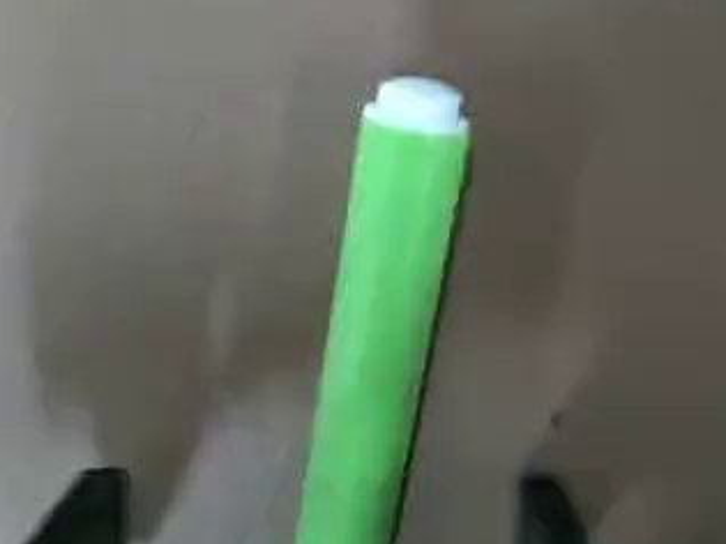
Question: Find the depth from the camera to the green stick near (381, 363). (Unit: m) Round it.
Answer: 0.13 metres

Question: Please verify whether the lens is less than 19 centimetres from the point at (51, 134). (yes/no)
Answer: yes

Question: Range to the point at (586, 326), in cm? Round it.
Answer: 14 centimetres

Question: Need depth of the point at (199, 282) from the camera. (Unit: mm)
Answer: 136 millimetres

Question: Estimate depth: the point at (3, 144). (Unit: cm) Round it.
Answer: 13 centimetres

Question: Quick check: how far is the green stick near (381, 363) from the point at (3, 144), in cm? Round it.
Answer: 6 centimetres

